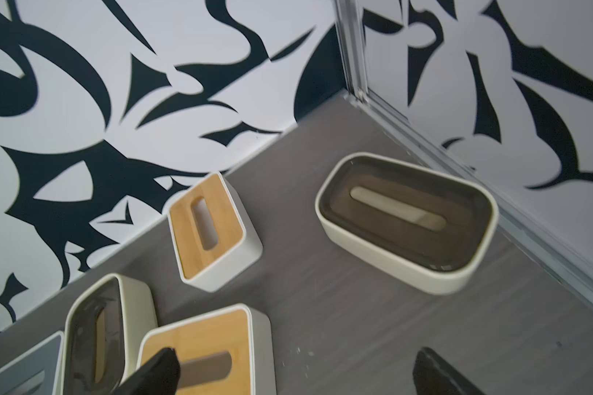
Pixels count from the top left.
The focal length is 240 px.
> Would moving the gripper right in the camera's view bring it closer to the dark lid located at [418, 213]?
yes
> Fill the blank with left or right so the sentence is incorrect for the camera view: 'The gripper is not to the ___ of the dark lid.'
left
